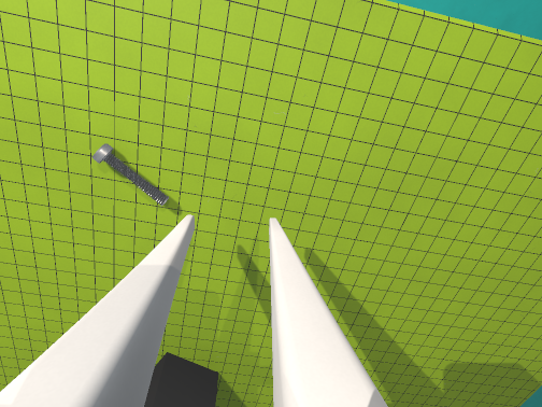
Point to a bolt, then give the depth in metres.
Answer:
[129,172], 0.139 metres

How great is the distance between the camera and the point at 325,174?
0.500 feet

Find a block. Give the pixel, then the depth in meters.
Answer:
(180,395), 0.198 meters

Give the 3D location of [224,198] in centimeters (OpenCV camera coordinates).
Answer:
(-2.4, -0.3, 15.6)

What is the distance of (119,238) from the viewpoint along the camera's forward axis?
165mm

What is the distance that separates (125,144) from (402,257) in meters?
0.161

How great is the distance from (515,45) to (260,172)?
12.0 centimetres

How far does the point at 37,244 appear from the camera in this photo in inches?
6.45

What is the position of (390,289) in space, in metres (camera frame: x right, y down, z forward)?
(0.073, 0.052, 0.193)

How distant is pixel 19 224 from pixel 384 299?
0.699 ft

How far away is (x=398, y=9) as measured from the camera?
0.388ft

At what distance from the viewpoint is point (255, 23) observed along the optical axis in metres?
0.117

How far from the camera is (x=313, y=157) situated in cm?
14.7

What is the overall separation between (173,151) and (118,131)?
26 millimetres

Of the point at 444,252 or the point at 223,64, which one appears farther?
the point at 444,252

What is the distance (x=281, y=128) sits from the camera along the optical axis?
0.139 metres

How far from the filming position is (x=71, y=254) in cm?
16.8

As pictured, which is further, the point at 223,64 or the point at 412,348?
the point at 412,348
